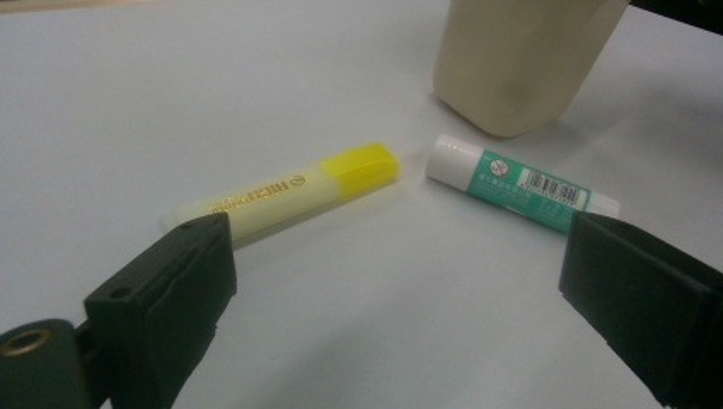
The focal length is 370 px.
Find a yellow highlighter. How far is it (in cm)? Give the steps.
Position in the image: (360, 169)
Edges: (274, 180), (287, 219)
Span in pixels = sqrt((287 - 274)**2 + (219 - 180)**2) = 41 px
Physical span ~ 2.0 cm
Distance from the camera = focal length * physical span / span in pixels = 370 * 2.0 / 41 = 18.0 cm
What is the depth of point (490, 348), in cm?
15.0
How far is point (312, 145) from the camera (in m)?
0.23
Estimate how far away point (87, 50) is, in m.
0.28
